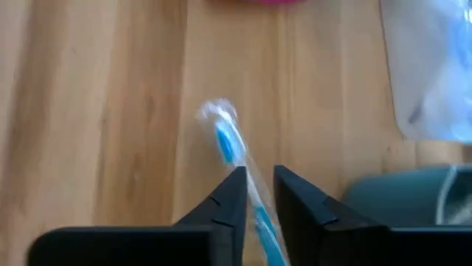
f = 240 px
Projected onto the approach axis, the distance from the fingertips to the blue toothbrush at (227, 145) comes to 0.047 m.
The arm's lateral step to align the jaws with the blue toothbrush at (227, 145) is 0.019 m to the left.
